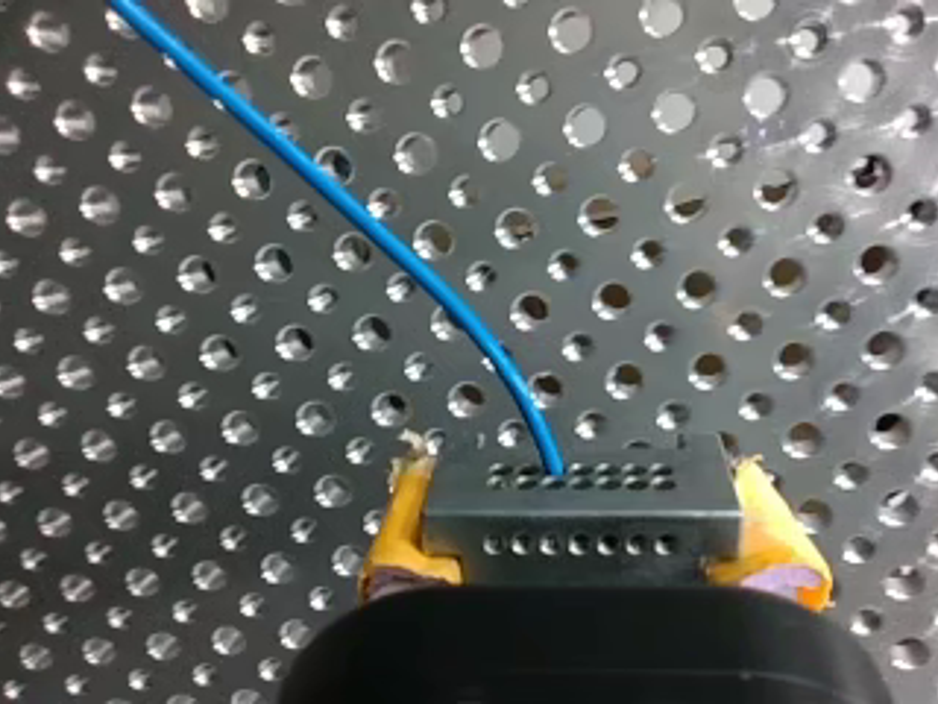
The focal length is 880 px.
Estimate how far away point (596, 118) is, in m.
0.20
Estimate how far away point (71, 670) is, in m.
0.25
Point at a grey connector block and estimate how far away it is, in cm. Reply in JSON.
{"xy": [625, 520], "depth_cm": 11.2}
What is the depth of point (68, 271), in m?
0.22
